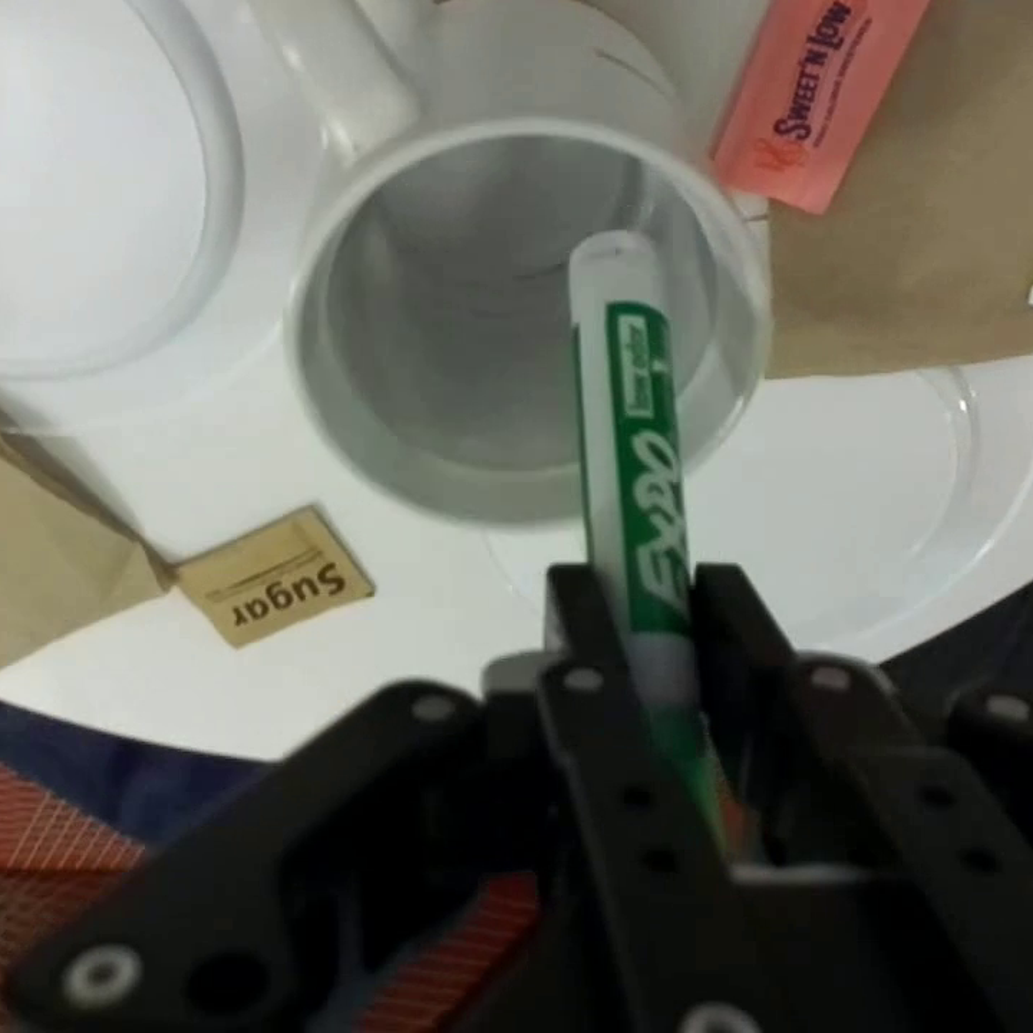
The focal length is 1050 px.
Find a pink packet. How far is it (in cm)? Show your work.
Pixel: (784, 162)
Endpoints: (750, 58), (873, 113)
Size in pixels = √((873 − 750)² + (113 − 58)²) = 135 px
Actual size ≈ 3.6 cm
Depth = focal length × actual size / size in pixels = 1050 × 3.6 / 135 = 28.0 cm
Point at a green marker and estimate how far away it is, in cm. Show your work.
Pixel: (631, 482)
Endpoints: (587, 537), (685, 529)
Size in pixels = √((685 − 587)² + (537 − 529)²) = 98 px
Actual size ≈ 1.6 cm
Depth = focal length × actual size / size in pixels = 1050 × 1.6 / 98 = 17.1 cm
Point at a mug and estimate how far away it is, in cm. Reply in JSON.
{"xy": [426, 256], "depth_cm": 28.1}
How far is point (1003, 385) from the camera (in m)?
0.333
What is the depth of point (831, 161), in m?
0.283
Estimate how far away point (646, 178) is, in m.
0.264
